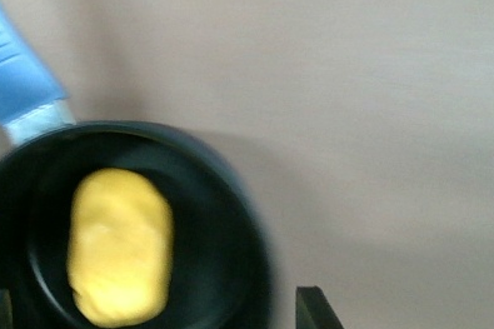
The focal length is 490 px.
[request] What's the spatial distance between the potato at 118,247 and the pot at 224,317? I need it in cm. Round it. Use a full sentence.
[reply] The distance separating the potato at 118,247 and the pot at 224,317 is roughly 8cm.
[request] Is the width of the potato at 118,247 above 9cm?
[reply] nope
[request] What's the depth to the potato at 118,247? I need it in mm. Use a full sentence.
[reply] The distance from the camera to the potato at 118,247 is 274mm.
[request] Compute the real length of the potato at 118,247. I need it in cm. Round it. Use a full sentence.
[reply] Physically, the potato at 118,247 is about 9cm in length.
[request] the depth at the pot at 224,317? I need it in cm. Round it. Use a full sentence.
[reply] In camera coordinates, the pot at 224,317 has a depth of 30cm.
